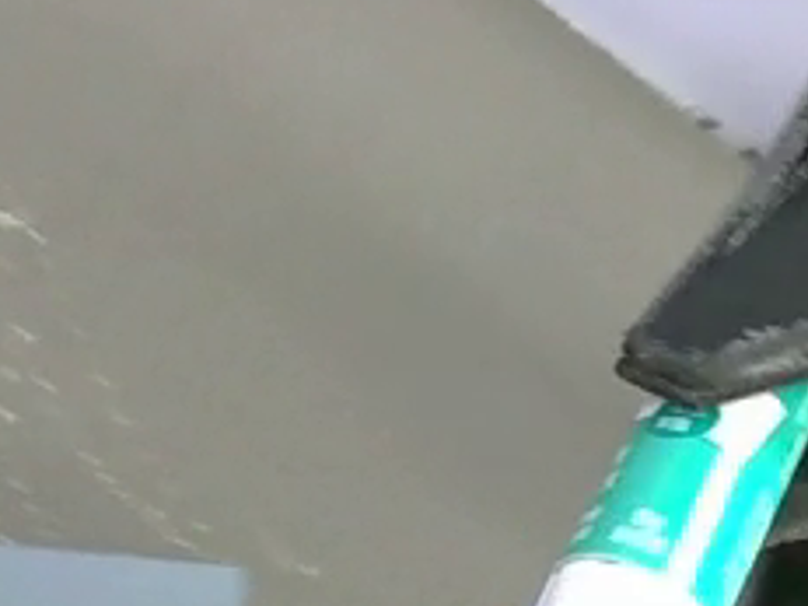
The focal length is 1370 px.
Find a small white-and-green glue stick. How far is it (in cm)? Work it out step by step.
Location: (697, 513)
Opposite edges: (595, 504), (746, 578)
Apparent size = √((746 − 595)² + (578 − 504)²) = 168 px
Real size ≈ 1.8 cm
Depth = focal length × real size / apparent size = 1370 × 1.8 / 168 = 14.7 cm
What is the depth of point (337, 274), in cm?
55.9
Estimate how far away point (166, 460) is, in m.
0.47
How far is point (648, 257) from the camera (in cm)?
67.7
